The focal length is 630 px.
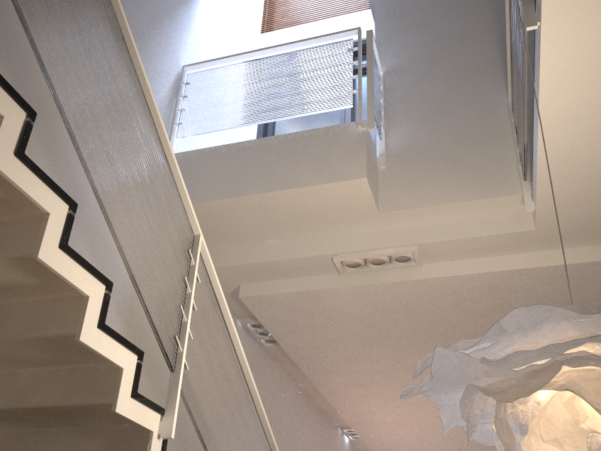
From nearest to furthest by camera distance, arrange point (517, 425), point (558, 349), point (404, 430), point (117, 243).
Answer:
1. point (558, 349)
2. point (517, 425)
3. point (117, 243)
4. point (404, 430)

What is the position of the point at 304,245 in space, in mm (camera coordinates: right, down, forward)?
(30, 154, 4907)

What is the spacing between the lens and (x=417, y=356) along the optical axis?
20.1ft

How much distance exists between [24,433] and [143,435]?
618 mm

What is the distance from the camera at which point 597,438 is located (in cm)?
207

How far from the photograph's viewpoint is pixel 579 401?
1.80m

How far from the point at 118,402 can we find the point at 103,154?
938 mm

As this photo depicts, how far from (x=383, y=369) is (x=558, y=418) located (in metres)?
4.79

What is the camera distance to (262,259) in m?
4.95

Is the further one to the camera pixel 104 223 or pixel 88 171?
pixel 104 223

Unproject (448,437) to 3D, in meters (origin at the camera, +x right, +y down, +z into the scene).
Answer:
(2.08, 2.98, 8.67)

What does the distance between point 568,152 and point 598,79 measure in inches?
22.1

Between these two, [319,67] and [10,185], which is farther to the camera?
[319,67]

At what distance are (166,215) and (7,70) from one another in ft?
4.36

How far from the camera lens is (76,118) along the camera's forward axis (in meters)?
2.26

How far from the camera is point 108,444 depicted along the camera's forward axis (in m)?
2.64

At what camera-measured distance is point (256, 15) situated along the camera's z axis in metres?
7.72

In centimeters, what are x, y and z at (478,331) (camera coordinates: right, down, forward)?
(159, 95, 558)

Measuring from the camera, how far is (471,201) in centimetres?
447

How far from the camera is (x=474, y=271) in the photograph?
4701 mm

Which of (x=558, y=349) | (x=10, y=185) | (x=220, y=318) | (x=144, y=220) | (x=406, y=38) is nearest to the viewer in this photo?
(x=558, y=349)

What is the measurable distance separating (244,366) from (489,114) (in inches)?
108

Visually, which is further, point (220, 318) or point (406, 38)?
point (406, 38)
